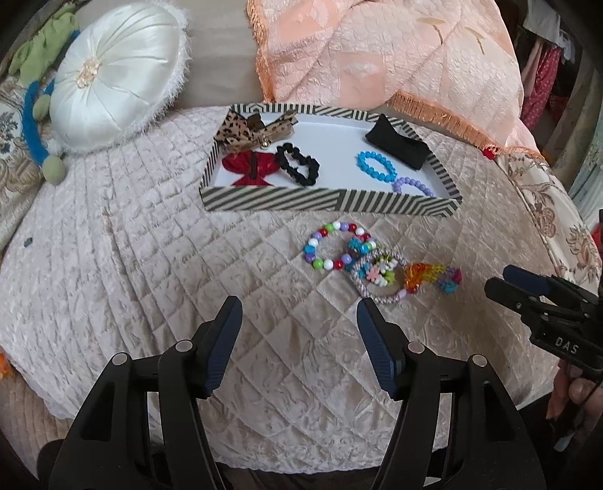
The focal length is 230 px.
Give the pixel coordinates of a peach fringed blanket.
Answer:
(377, 49)

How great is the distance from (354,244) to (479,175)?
0.404 m

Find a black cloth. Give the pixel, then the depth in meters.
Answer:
(398, 145), 0.324 meters

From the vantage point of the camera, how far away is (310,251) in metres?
0.220

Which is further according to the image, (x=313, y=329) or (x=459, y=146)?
(x=459, y=146)

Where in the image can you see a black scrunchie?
(298, 166)

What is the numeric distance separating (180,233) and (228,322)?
16.9cm

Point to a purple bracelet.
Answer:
(413, 187)

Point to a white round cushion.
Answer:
[113,75]

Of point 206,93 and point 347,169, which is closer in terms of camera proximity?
point 347,169

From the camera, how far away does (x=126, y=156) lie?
30.7 centimetres

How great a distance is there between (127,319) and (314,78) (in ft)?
1.732

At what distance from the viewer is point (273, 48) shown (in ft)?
1.063

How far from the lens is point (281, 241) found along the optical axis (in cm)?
23.1

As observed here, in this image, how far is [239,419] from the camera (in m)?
0.141

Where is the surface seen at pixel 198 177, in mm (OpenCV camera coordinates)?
(-135, -94, 285)

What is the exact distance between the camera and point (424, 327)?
0.185 m

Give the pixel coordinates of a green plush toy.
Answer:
(42,60)

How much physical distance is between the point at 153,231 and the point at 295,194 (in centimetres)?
16.4

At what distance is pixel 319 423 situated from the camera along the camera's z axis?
144mm

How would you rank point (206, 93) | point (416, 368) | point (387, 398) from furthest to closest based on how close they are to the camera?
point (206, 93)
point (387, 398)
point (416, 368)

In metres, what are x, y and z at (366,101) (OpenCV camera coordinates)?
(0.147, -0.314, 0.415)

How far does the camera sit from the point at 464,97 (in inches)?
14.61
